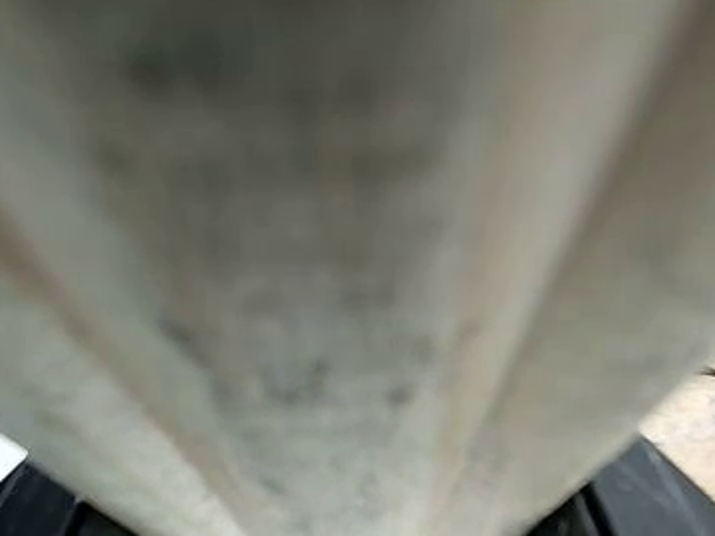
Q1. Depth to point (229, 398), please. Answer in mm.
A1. 54 millimeters

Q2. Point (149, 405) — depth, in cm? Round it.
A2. 6 centimeters

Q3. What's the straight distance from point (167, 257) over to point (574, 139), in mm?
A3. 30 millimeters

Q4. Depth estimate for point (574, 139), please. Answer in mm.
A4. 42 millimeters

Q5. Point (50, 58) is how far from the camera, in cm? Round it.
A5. 4 centimeters

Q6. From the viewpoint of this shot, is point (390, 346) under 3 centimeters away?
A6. no

